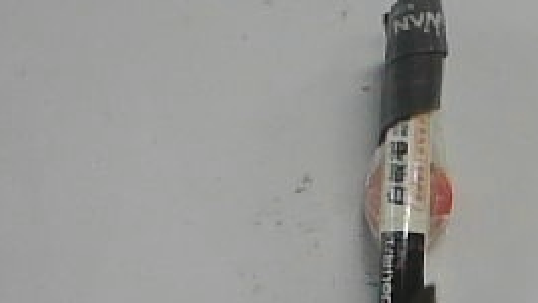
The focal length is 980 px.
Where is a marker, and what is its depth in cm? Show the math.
Position in the image: (412, 25)
Opposite edges: (380, 194), (440, 194)
Size in the image = 440 - 380 = 60 px
Physical size ≈ 2.1 cm
Depth = focal length * physical size / size in the image = 980 * 2.1 / 60 = 34.3 cm
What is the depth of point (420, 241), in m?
0.317
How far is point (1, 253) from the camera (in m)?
0.351
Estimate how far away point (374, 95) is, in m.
0.354
